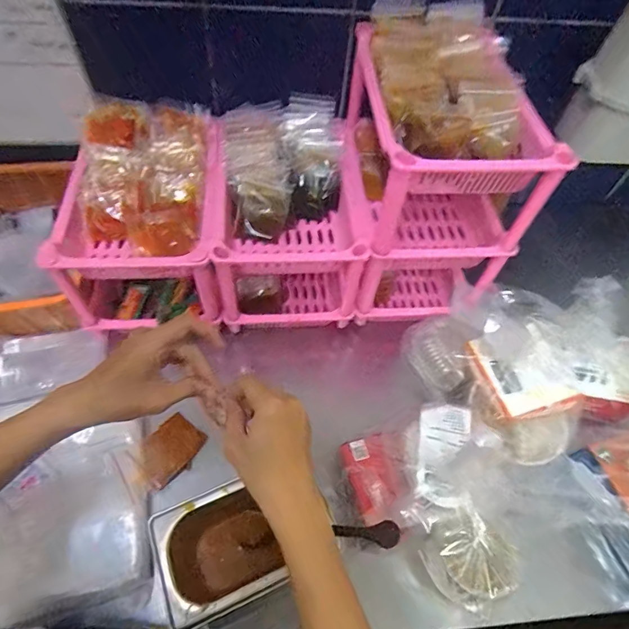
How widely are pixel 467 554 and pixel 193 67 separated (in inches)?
28.76

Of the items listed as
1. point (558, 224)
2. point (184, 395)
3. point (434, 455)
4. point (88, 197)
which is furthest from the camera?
point (558, 224)

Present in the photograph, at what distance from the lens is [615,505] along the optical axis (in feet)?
1.676

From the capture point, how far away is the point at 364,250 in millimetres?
544

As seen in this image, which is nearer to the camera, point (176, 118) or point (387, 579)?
point (387, 579)

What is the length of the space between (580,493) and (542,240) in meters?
0.604

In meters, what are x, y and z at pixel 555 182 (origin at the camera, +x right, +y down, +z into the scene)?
(0.266, -0.147, 0.469)

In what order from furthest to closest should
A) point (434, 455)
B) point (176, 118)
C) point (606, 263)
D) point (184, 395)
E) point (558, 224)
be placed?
point (606, 263)
point (558, 224)
point (176, 118)
point (434, 455)
point (184, 395)

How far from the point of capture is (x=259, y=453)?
33.1 cm

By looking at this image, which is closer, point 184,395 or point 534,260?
point 184,395

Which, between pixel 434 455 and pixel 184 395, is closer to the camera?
pixel 184 395

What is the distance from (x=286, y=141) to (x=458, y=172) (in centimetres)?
30.7

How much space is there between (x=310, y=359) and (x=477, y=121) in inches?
16.97

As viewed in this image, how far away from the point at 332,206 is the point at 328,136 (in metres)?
0.105

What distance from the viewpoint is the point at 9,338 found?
2.070ft

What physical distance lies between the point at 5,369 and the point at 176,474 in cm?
30.9

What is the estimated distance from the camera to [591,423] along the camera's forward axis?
628 mm

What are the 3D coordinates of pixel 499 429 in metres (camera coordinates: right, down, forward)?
(0.239, 0.148, 0.546)

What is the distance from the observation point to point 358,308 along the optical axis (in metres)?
0.636

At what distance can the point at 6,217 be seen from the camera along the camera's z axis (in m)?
0.702

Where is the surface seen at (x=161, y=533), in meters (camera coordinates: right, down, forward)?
(-0.160, 0.229, 0.444)

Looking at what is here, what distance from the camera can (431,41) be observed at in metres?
0.560

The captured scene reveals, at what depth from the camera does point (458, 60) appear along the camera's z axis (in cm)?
55.7
